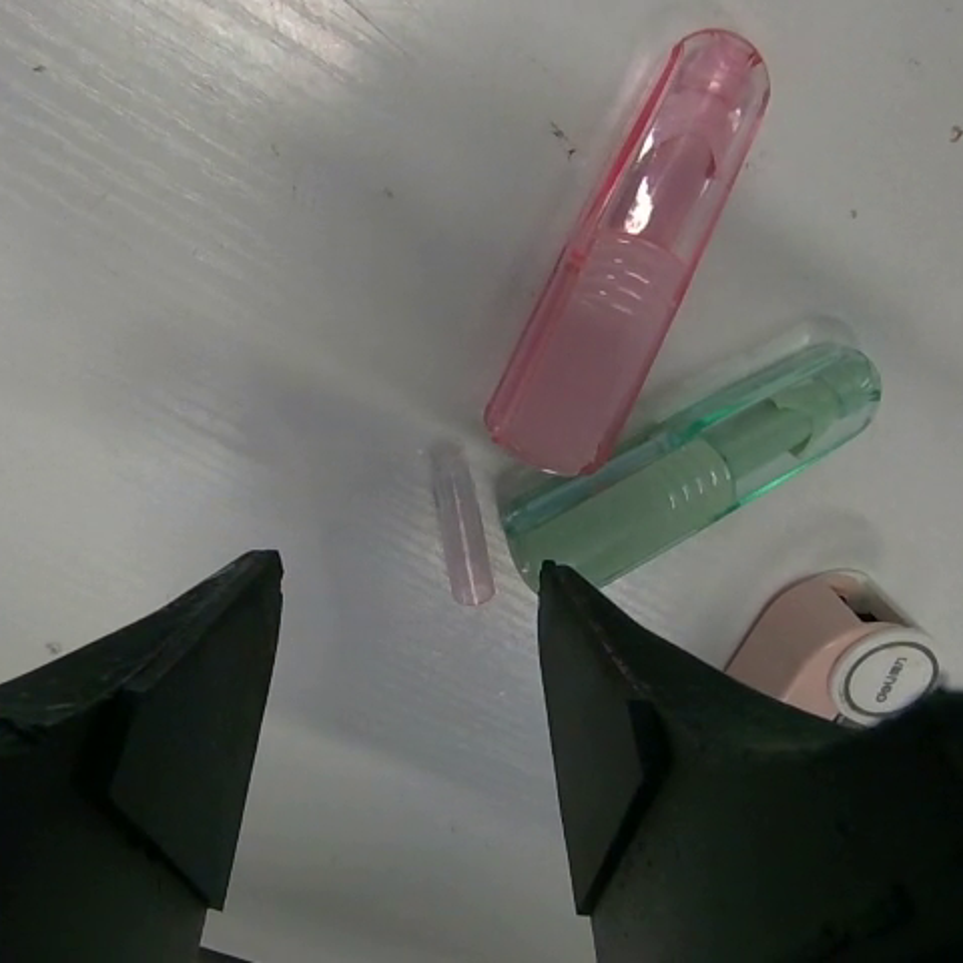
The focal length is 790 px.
- the pink pen near (602,315) side relative to gripper (left/right): Right
- remaining stroke from the fingertips to the pink pen near (602,315): 4 centimetres
